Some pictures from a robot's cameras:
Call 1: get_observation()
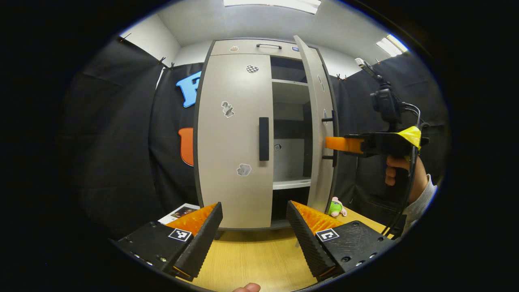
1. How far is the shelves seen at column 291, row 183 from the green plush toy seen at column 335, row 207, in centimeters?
36.2 centimeters
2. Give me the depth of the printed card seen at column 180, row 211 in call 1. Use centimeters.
47.3 centimeters
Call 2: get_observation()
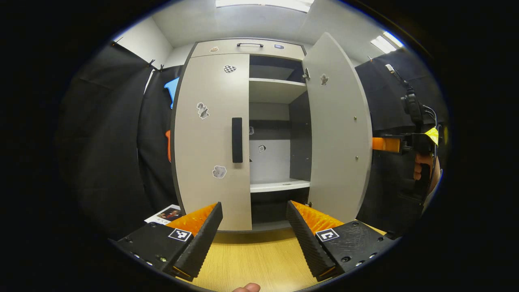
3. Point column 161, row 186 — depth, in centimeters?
69.1 centimeters
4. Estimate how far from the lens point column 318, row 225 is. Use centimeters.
8.3 centimeters
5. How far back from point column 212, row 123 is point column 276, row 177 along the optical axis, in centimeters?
34.6 centimeters
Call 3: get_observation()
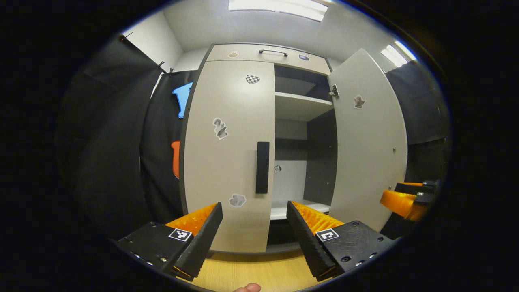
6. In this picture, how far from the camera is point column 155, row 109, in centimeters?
64.4 centimeters
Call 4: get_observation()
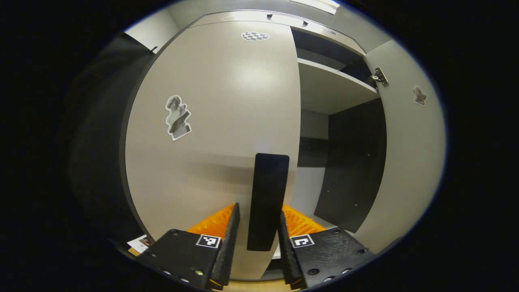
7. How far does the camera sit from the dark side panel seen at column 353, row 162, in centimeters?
29.7 centimeters
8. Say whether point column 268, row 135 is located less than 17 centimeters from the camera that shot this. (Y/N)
Y
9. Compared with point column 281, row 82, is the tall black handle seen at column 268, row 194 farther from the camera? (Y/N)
N
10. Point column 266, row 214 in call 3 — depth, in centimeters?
32.2 centimeters
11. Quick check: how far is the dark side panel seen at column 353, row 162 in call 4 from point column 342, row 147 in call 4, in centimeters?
7.4 centimeters
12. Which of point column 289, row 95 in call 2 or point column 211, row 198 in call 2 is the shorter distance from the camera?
point column 211, row 198 in call 2
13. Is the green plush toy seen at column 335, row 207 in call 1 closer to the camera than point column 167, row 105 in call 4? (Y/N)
N
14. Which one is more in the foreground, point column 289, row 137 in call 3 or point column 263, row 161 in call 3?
point column 263, row 161 in call 3
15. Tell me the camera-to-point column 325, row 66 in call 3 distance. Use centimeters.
37.6 centimeters
